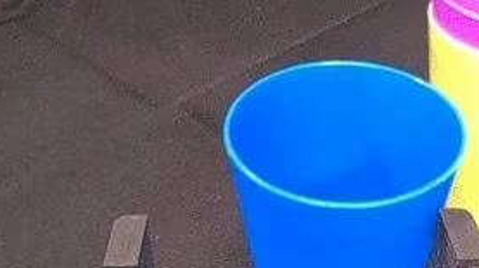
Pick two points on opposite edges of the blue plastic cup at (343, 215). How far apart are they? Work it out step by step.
True size ≈ 5.4 cm
Opposite edges: (250, 237), (448, 191)
Size in pixels = √((448 - 250)² + (237 - 191)²) = 203 px
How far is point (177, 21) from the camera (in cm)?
40.7
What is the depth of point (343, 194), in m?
0.231
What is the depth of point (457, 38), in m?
0.212
